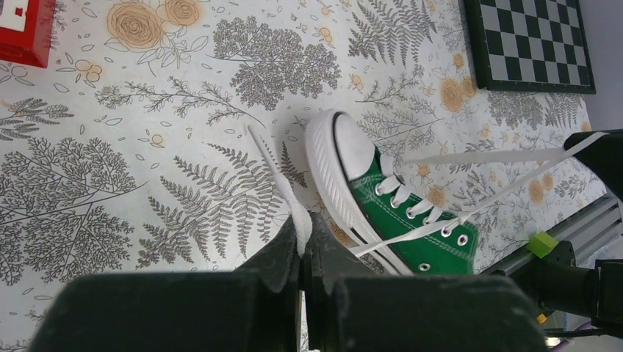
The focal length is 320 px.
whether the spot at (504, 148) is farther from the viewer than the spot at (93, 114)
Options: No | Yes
Yes
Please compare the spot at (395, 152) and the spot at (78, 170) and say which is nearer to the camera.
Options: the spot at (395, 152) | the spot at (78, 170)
the spot at (78, 170)
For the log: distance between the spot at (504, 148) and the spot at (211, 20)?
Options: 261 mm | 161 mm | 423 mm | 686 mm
423 mm
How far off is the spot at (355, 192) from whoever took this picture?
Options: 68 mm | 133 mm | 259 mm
259 mm
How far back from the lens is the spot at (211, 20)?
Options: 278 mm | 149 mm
278 mm
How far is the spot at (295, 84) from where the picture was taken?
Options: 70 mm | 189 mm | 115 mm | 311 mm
311 mm
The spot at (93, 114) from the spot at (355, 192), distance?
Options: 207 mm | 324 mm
207 mm
